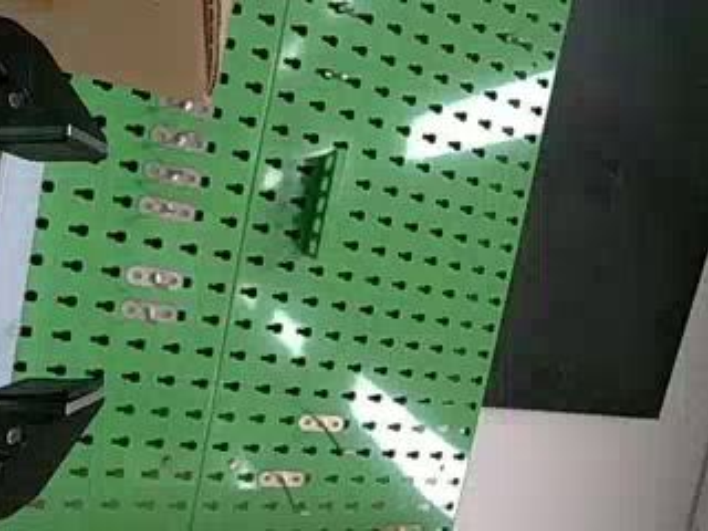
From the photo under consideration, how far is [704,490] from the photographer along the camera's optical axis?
4.082ft

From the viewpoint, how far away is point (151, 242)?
2.124 feet

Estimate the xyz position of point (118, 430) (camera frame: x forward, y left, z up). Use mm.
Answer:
(638, 330, -231)

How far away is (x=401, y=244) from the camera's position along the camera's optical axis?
78.7 centimetres

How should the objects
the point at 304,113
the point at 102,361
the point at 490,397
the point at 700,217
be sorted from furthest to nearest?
the point at 700,217 > the point at 490,397 > the point at 304,113 > the point at 102,361

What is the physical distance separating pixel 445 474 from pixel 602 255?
22.81 inches

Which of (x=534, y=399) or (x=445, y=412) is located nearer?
(x=445, y=412)

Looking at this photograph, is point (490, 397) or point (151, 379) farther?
point (490, 397)

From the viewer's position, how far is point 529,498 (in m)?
1.092

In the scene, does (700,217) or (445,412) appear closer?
(445,412)

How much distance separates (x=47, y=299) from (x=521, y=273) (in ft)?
2.732

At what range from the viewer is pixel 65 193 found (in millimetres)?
583

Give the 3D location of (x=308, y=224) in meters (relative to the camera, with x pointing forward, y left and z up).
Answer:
(0.700, 0.068, 0.060)

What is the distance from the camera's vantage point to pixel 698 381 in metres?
1.238

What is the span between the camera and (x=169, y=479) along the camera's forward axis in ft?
2.200

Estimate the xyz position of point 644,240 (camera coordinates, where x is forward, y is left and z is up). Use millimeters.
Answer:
(1113, -642, 56)

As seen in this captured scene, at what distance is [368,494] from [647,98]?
0.989m

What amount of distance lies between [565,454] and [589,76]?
81.9cm

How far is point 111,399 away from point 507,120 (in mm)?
771

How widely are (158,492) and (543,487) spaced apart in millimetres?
850

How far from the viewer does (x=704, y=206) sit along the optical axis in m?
1.170

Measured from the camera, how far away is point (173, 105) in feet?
2.066

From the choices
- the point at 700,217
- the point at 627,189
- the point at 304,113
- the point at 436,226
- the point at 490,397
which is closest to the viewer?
the point at 304,113
